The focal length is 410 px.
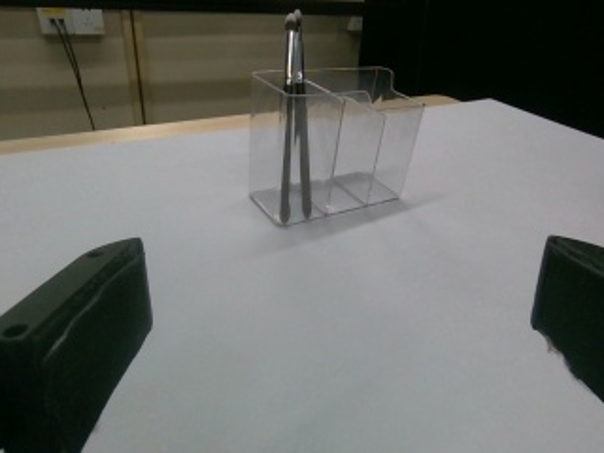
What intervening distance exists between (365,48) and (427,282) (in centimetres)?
129.7

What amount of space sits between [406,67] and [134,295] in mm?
1576

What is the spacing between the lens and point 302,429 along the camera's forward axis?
0.180 m

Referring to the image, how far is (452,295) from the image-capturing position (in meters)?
0.265

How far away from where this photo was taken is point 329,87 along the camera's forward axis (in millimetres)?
333

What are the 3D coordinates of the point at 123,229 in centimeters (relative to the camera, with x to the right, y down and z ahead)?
(-12.7, 0.2, 29.1)

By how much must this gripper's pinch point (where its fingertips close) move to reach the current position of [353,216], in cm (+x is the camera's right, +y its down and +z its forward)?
(3.4, -1.6, 22.2)

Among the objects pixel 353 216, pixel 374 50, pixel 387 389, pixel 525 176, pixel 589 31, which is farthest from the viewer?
pixel 374 50

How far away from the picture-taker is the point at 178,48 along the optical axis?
4.636 ft

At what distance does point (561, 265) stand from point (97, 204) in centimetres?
31.3

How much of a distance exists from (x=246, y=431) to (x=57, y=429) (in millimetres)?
132

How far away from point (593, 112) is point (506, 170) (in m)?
0.778

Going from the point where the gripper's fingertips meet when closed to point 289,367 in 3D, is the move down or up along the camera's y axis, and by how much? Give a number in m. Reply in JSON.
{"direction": "down", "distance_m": 0.064}

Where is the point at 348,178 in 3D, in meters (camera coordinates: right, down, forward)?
(0.036, -0.037, 0.318)

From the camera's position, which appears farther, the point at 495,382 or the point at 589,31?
the point at 589,31

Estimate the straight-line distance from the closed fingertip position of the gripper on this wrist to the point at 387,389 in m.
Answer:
0.119

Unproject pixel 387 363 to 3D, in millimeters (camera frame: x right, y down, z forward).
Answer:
(45, 72, 214)

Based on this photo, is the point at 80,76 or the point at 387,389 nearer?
the point at 387,389

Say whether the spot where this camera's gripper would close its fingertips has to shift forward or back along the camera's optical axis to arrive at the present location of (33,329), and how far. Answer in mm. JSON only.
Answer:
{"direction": "back", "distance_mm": 57}

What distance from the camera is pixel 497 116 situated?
0.610 meters

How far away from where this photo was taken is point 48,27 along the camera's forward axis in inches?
45.55

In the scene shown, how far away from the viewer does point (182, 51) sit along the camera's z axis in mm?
1428

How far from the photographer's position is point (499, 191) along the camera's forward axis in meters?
0.400

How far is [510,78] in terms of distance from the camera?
3.905 feet

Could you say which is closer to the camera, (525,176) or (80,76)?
(525,176)

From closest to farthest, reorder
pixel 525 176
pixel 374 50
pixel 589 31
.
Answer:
pixel 525 176, pixel 589 31, pixel 374 50

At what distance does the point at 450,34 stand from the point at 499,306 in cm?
134.2
